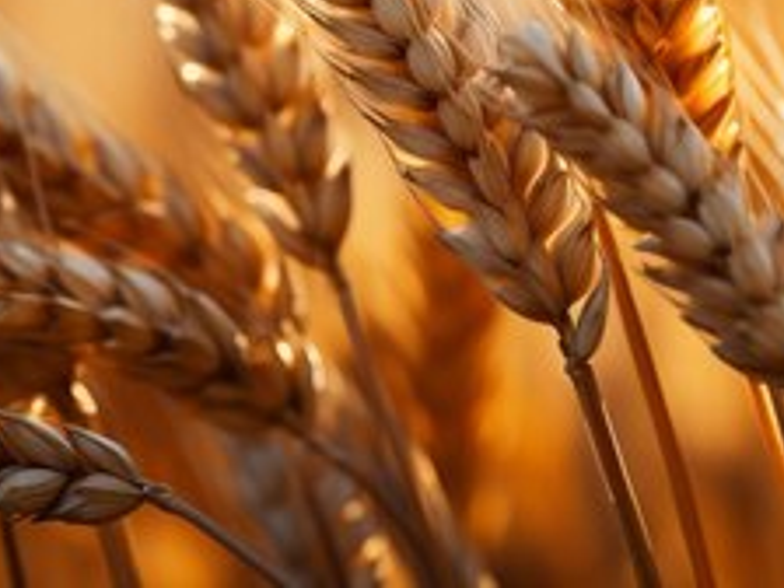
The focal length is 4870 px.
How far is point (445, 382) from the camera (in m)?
0.679
